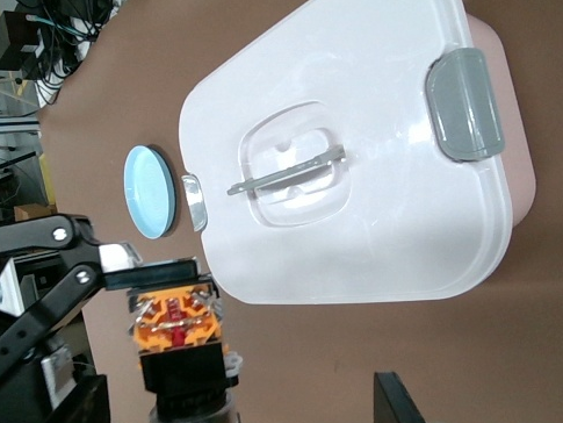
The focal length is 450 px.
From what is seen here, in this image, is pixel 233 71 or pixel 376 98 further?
pixel 233 71

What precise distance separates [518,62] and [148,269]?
1.204 feet

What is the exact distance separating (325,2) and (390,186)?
142mm

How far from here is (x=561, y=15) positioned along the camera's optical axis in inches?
14.10

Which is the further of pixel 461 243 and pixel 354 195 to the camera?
pixel 354 195

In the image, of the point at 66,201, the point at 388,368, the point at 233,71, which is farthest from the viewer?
the point at 66,201

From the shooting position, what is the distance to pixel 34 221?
6.39 inches

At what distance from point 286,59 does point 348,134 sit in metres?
0.088

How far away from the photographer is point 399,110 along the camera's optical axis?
0.987 ft

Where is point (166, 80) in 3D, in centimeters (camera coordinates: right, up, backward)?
(-20.5, 23.3, -79.7)

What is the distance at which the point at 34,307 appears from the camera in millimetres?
162

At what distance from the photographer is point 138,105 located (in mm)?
888

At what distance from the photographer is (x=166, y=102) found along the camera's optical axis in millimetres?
809

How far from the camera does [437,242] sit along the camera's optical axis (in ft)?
0.971

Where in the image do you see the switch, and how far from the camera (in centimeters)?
(180,345), 15.9 centimeters

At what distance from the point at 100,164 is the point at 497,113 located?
986mm

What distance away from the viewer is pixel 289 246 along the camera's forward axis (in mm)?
404

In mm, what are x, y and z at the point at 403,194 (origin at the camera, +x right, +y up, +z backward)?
(83, 11, -309)
